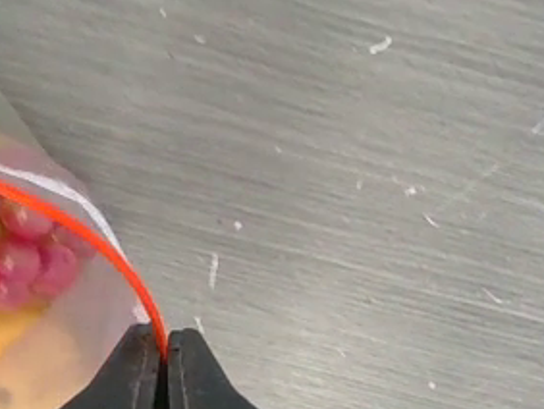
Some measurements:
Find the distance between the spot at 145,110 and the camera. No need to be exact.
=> 0.36m.
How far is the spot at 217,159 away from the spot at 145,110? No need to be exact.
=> 0.04m.
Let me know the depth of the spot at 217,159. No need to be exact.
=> 0.37m.
